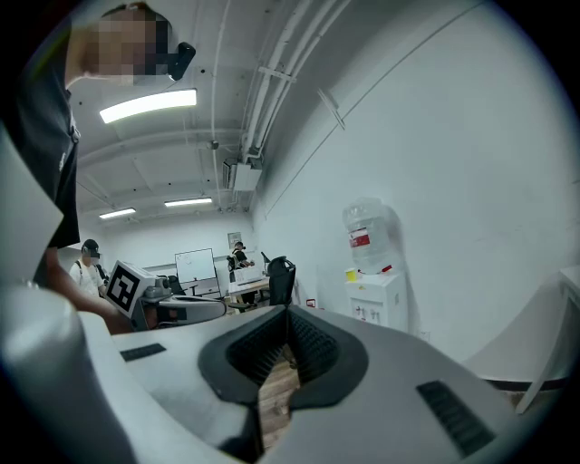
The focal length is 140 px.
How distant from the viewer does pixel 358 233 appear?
76.8 centimetres

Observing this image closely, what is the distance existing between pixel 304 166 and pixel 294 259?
1.388m

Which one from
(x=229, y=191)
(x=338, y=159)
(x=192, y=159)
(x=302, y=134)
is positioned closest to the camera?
(x=338, y=159)

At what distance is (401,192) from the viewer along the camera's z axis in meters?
0.696

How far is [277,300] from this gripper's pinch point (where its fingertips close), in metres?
1.181

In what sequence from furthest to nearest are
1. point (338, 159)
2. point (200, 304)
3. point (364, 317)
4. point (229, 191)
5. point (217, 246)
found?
point (217, 246)
point (229, 191)
point (338, 159)
point (364, 317)
point (200, 304)

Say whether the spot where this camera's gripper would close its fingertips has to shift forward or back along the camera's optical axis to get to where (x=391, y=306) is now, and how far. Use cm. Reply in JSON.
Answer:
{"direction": "forward", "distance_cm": 49.2}

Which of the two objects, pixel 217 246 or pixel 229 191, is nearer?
pixel 229 191

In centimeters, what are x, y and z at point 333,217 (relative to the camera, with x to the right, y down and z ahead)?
(43.2, -17.9, 128.4)

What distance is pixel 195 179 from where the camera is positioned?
298.2 centimetres

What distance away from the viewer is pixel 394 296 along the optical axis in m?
0.620

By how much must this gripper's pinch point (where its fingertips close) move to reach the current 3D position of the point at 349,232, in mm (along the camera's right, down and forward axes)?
(394, -78, 734)

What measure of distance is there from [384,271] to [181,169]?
3966 millimetres

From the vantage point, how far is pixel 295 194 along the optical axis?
1883mm

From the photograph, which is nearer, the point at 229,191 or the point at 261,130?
the point at 261,130

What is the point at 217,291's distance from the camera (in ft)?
11.948

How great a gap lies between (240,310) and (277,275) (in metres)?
0.488

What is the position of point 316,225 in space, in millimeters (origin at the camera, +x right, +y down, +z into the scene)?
(314, -129, 1554)

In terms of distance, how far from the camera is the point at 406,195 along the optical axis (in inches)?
26.26

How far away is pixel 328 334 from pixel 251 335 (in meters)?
0.042

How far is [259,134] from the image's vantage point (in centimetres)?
159.3

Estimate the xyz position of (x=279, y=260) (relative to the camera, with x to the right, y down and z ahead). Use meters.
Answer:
(-0.091, 0.222, 1.239)

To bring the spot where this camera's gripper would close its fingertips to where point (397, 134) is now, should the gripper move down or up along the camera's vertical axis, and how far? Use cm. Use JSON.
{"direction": "up", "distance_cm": 70.2}

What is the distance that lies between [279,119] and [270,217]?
1.932m

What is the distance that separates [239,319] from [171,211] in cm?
526.8

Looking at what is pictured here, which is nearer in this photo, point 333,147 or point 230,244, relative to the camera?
point 333,147

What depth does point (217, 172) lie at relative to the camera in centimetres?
278.9
